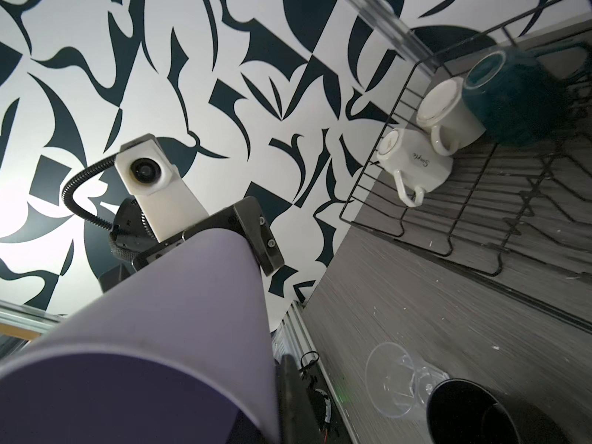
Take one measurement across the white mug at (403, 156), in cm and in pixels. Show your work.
Actual size ≈ 12.2 cm
Edges: (384, 137), (435, 188)
Size in pixels = √((435 − 384)² + (188 − 137)²) = 72 px
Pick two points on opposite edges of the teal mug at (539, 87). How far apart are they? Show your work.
Actual size ≈ 11.5 cm
Edges: (509, 47), (564, 121)
Size in pixels = √((564 − 509)² + (121 − 47)²) = 92 px
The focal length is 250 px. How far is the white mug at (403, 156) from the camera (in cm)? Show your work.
Distance = focal length × actual size / size in pixels = 250 × 12.2 / 72 = 42.4 cm
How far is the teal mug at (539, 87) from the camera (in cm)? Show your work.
Distance = focal length × actual size / size in pixels = 250 × 11.5 / 92 = 31.2 cm
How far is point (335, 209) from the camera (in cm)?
71.5
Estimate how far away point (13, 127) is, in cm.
51.8
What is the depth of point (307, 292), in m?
0.773
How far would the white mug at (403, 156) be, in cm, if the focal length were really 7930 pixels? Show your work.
Distance = focal length × actual size / size in pixels = 7930 × 12.2 / 72 = 1343.7 cm
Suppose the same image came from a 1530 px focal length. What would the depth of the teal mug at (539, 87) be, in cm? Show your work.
Distance = focal length × actual size / size in pixels = 1530 × 11.5 / 92 = 191.2 cm
